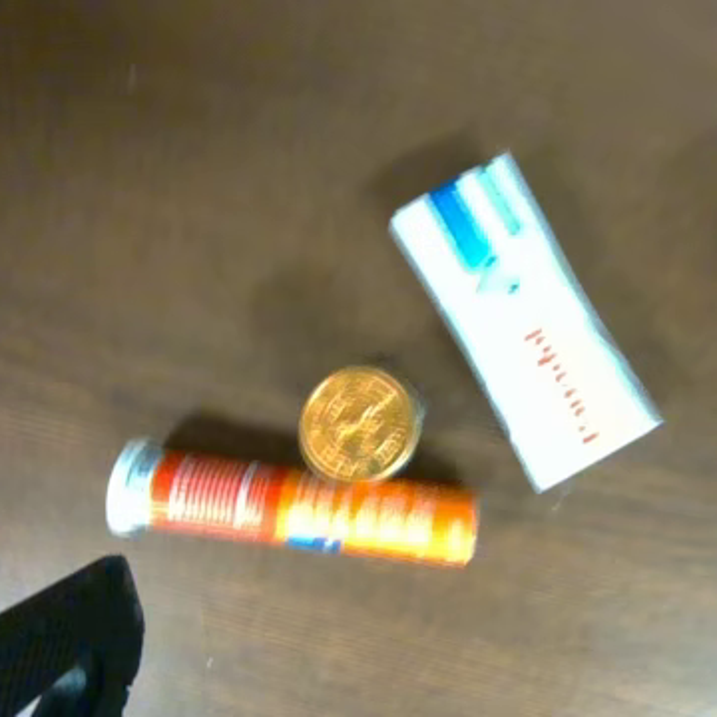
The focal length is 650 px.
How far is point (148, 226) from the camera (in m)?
0.277
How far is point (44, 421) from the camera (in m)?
0.270
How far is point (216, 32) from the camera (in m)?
0.285
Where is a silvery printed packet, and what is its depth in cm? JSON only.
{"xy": [471, 230], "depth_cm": 24.9}
